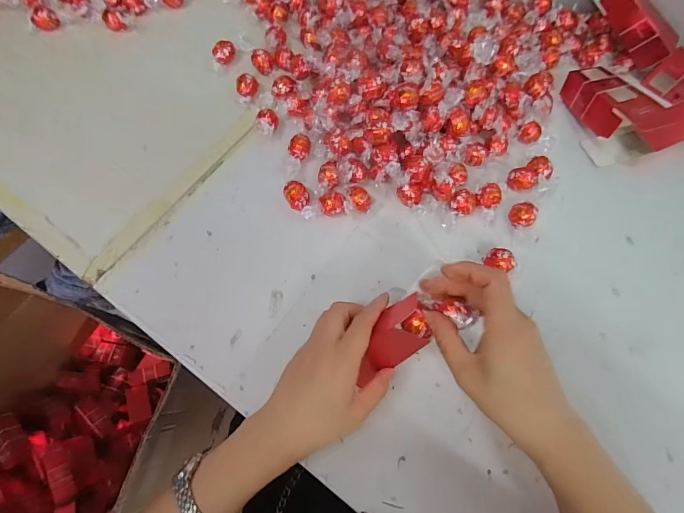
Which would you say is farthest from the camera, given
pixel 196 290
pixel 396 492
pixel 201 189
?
pixel 201 189

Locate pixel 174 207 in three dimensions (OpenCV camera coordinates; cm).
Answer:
(-20.1, -5.8, 44.8)

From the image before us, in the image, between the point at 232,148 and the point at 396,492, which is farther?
the point at 232,148

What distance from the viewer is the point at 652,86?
521 millimetres

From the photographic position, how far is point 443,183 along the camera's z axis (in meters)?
0.415

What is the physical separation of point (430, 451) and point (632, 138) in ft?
1.532

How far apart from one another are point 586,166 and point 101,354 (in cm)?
111.0

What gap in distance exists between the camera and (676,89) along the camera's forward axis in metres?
0.504

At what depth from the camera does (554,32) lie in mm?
533

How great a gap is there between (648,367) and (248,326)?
42.2 centimetres

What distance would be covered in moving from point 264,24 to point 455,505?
64.1 cm

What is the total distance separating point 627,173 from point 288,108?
0.441 m

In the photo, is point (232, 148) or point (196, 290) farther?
point (232, 148)

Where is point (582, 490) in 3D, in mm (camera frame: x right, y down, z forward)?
(157, 152, 247)

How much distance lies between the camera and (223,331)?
1.313ft

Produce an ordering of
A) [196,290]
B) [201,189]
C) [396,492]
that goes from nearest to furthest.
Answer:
1. [396,492]
2. [196,290]
3. [201,189]

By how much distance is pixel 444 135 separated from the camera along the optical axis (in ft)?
1.520

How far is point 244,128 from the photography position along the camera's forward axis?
1.581 ft

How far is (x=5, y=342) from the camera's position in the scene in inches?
30.46

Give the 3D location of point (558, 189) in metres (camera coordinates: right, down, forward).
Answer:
(0.270, -0.083, 0.471)

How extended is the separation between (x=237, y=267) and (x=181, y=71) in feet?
0.996

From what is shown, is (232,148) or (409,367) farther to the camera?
(232,148)

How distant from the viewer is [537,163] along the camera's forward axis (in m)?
0.453
